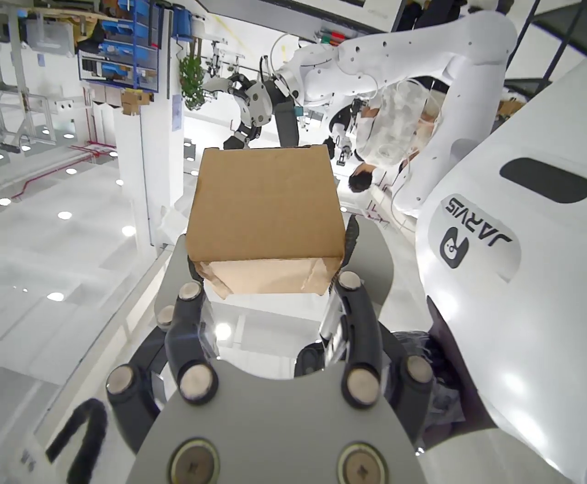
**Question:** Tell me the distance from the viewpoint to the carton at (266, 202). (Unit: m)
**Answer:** 0.110m

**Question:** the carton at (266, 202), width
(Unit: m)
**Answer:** 0.073m

